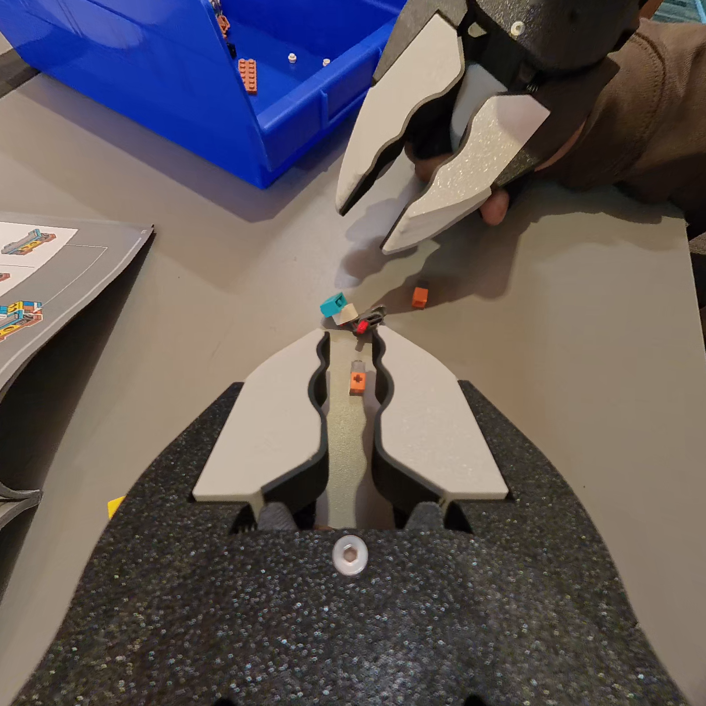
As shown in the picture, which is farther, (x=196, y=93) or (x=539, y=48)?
(x=196, y=93)

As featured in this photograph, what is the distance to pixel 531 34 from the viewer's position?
0.13m

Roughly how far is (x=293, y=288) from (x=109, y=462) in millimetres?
134

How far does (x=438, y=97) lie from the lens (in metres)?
0.14

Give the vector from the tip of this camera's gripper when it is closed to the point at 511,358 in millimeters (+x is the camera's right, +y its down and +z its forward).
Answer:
(99, 13, 39)

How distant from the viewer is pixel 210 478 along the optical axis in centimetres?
6.6

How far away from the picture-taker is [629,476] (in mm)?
160

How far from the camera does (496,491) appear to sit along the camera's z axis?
64 mm

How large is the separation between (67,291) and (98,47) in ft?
0.55

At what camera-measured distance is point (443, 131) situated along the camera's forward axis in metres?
0.17

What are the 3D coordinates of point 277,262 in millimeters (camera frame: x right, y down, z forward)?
(-51, -61, 200)

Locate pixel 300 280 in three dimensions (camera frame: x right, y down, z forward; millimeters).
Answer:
(-35, -48, 196)

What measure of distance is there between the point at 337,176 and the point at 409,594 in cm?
26.5

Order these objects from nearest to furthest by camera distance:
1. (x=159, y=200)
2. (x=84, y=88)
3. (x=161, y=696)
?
(x=161, y=696), (x=159, y=200), (x=84, y=88)

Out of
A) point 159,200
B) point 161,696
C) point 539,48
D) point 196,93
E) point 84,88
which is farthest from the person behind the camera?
point 84,88

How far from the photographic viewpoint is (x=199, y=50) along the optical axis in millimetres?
149

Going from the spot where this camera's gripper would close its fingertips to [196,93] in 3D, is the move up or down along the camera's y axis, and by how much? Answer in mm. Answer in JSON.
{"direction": "up", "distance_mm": 145}

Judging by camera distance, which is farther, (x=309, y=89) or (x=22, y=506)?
(x=309, y=89)

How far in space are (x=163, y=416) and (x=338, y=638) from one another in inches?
5.92

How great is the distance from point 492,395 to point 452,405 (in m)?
0.10

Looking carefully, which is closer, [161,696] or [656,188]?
[161,696]

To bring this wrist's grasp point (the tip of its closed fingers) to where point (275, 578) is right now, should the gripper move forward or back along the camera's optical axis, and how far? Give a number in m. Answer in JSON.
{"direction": "back", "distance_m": 0.097}

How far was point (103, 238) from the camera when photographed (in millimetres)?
192

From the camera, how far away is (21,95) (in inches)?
9.82

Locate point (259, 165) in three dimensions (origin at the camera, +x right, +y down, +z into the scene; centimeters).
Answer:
(-6.4, -12.8, 20.3)

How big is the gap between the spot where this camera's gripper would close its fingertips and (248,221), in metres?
0.13
